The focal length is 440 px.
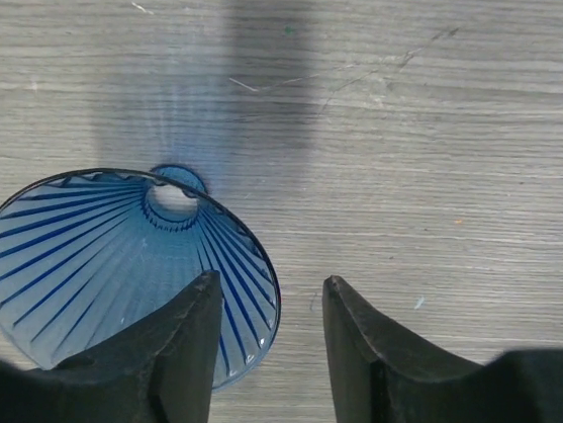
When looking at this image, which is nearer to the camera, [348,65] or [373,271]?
[348,65]

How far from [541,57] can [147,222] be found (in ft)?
0.596

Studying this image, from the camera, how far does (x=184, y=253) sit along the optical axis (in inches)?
7.87

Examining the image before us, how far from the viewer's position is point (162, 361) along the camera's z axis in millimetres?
76

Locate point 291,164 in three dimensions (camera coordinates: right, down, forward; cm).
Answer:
(0.5, -2.1, 20.0)

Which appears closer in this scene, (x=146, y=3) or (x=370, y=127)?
(x=146, y=3)

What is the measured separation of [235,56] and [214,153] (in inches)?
1.69

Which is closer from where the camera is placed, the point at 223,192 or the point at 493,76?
the point at 493,76

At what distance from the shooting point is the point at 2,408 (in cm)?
3.8

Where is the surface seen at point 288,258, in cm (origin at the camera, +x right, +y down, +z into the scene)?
(0.4, 2.5, 22.7)

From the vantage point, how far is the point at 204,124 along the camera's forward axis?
191mm

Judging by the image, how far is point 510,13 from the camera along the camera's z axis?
0.169 m

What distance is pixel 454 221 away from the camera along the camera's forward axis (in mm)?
216

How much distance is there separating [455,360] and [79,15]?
174 millimetres

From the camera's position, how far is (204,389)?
11.7 centimetres

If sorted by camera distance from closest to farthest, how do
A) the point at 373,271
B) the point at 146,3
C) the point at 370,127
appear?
1. the point at 146,3
2. the point at 370,127
3. the point at 373,271

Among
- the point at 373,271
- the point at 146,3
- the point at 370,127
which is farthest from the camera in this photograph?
the point at 373,271

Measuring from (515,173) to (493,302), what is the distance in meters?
0.079

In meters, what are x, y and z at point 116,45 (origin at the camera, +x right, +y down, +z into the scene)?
(-0.065, -0.065, 0.174)

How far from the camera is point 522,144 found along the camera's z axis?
0.643ft

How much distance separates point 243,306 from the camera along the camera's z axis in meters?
0.165

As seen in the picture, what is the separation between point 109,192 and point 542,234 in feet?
0.676

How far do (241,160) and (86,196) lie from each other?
71 mm
